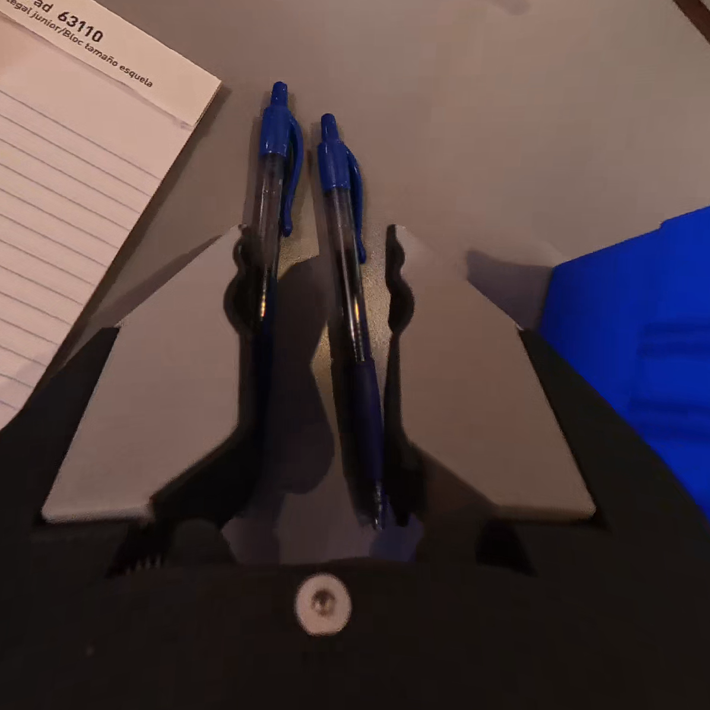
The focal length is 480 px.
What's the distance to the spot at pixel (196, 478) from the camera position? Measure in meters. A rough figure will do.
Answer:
Roughly 0.07 m from the viewpoint.
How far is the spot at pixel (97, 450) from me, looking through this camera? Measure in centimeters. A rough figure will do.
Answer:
Estimated at 7 cm.
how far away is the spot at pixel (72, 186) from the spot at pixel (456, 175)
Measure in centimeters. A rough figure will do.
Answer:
approx 14 cm
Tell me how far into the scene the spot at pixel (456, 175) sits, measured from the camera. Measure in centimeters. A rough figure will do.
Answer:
Maybe 19 cm.
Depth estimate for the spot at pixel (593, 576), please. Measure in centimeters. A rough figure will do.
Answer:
Depth: 6 cm.
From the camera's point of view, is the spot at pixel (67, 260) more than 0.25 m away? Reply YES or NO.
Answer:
NO.
